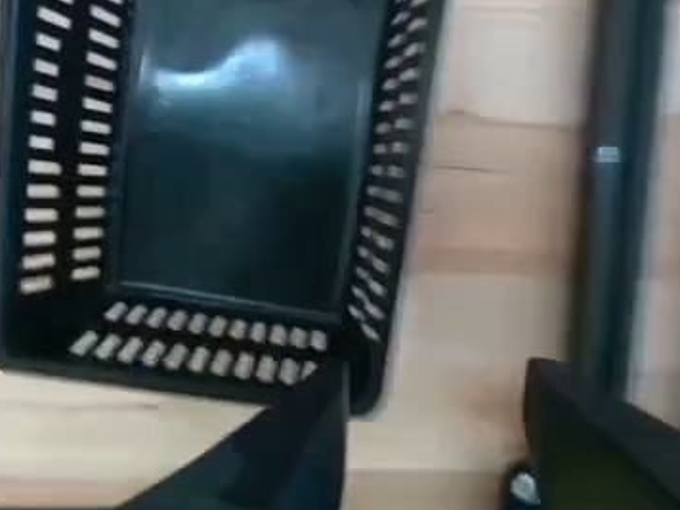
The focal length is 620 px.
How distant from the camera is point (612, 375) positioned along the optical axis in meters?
0.21

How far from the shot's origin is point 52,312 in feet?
0.60

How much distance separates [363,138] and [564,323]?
9.9 cm

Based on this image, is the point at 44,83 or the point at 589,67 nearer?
the point at 44,83

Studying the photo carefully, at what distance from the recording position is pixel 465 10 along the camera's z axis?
0.20 metres

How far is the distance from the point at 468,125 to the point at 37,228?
13.8 centimetres

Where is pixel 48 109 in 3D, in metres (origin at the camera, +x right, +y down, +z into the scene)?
(-0.080, -0.040, 0.175)

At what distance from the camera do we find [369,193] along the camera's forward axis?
0.21m

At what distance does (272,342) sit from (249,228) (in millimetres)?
44

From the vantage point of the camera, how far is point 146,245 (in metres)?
0.22

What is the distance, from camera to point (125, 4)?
8.07 inches

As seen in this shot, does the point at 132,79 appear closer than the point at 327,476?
No

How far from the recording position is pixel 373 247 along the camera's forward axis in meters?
0.20

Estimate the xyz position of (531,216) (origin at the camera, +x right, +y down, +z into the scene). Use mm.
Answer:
(69, -13, 213)

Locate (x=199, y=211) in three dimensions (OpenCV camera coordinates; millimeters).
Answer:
(-49, -15, 217)

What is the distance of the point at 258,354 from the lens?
0.623 feet

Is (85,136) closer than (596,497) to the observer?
No

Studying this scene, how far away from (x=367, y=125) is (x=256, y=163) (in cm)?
4.0

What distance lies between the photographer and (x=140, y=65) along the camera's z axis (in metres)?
0.21

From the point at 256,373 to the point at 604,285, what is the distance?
0.396ft

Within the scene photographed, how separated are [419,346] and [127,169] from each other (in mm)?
121

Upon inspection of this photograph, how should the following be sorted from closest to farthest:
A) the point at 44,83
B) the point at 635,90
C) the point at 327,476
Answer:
the point at 327,476
the point at 44,83
the point at 635,90

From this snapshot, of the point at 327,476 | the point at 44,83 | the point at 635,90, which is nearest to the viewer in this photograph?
the point at 327,476
